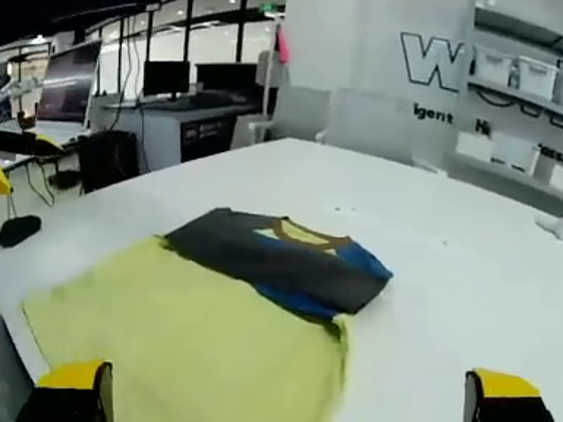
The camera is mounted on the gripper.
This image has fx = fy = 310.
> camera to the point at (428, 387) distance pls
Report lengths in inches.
9.7 in
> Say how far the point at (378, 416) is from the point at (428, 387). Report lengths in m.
0.067 m
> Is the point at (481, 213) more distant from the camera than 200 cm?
no
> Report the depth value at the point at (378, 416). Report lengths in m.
0.220 m
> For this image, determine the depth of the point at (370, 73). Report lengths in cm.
254.8 cm
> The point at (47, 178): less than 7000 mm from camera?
yes
